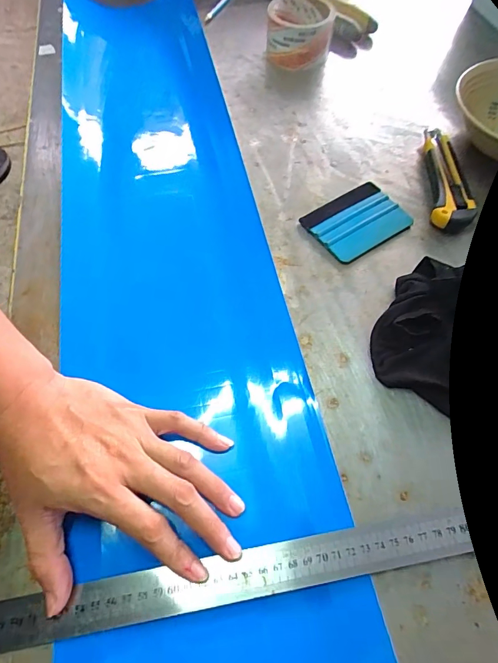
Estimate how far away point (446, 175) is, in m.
0.42
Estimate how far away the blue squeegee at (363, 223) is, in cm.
40.8
